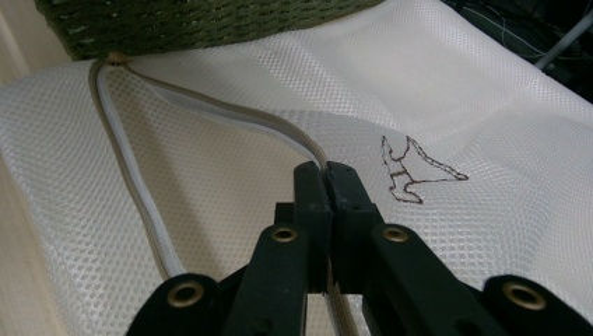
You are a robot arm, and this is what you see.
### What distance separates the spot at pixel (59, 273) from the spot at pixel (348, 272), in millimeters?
It's about 173 millimeters.

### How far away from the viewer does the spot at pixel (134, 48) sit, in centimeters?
I'd estimate 25.2 centimeters.

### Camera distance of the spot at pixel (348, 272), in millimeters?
Its depth is about 80 millimeters.

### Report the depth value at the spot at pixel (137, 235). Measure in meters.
Looks like 0.182 meters.

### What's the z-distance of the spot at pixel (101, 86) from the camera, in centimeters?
Estimated at 23.0 centimeters.

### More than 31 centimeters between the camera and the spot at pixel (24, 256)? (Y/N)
N

